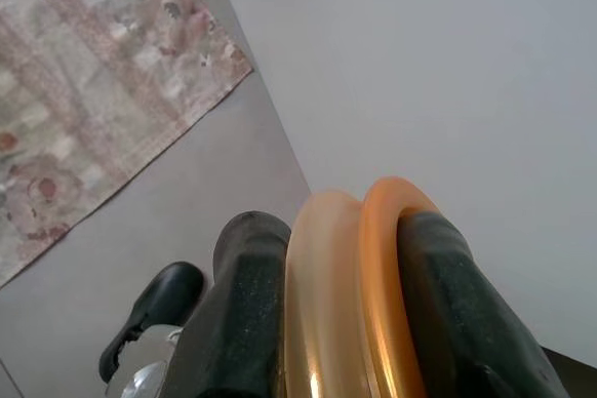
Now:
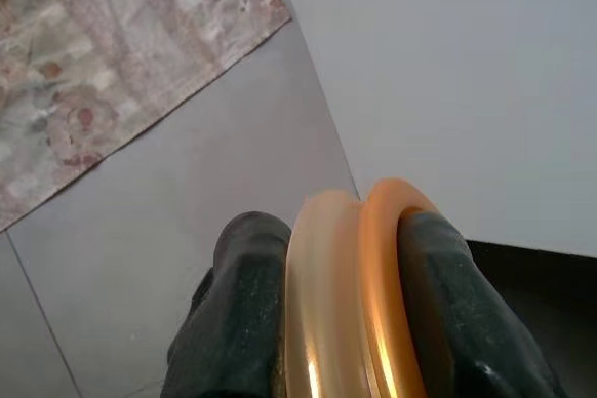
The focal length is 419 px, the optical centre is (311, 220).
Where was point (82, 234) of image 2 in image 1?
[54, 307]
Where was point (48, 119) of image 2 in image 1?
[7, 194]
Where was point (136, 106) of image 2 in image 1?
[101, 171]
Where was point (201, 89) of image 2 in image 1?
[167, 148]
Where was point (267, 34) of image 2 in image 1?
[229, 87]
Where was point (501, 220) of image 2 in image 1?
hidden
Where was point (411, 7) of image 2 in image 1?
[378, 97]
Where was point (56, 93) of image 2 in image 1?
[13, 166]
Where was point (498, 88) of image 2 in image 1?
[466, 190]
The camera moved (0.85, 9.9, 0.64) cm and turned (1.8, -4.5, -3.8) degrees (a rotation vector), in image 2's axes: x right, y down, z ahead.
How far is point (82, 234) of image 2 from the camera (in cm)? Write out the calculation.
Match in image 1: (54, 307)
Lens distortion: small
Without the rotation = (54, 307) rotated by (-1.8, 4.5, 3.8) degrees = (91, 301)
Shift in y = 301 - 234 = 67 px
Pixels from centre = 301 - 220 = 81 px
Depth = (focal length * move down - pixels from centre * move ahead) / shift = (419 * 9.9 - 81 * 0.64) / 67 = (4148.1 - 51.84) / 67 = 4096.26 / 67 = 61.1 cm
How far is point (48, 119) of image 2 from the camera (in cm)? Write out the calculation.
Match in image 1: (7, 194)
Lens distortion: small
Without the rotation = (7, 194) rotated by (-1.8, 4.5, 3.8) degrees = (57, 190)
Shift in y = 190 - 119 = 71 px
Pixels from centre = 190 - 220 = -30 px
Depth = (focal length * move down - pixels from centre * move ahead) / shift = (419 * 9.9 - (-30) * 0.64) / 71 = (4148.1 - (-19.2)) / 71 = 4167.3 / 71 = 58.7 cm
